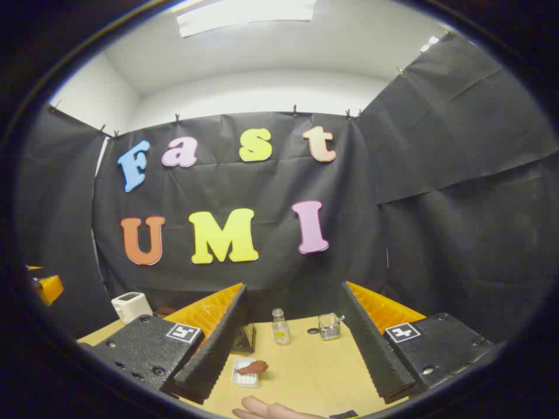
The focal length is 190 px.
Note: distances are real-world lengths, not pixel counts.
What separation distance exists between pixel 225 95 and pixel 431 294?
73.91 inches

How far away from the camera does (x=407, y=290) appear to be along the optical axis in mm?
688

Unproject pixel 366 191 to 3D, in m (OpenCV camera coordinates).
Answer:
(0.502, -0.123, 0.990)

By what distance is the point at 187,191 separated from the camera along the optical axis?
2.980ft

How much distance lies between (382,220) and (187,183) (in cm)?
111.0

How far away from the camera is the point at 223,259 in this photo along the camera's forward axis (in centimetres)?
86.6

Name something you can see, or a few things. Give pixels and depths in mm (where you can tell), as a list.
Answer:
- oven [246,338]: 471 mm
- small white tray [244,377]
- glass jar [329,326]
- small bottle [280,326]: 540 mm

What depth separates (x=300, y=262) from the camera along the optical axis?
89.6 cm

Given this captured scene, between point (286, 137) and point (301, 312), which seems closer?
point (301, 312)

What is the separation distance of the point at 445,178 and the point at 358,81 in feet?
5.013

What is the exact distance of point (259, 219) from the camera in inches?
36.38

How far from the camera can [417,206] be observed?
68.1 cm

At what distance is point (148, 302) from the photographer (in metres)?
0.734

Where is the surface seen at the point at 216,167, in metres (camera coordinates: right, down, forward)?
(-0.345, -0.260, 0.950)

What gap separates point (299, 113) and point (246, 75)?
781 millimetres

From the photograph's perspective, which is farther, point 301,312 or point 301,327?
point 301,312

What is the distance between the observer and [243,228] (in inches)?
35.81

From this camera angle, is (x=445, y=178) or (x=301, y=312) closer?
(x=445, y=178)
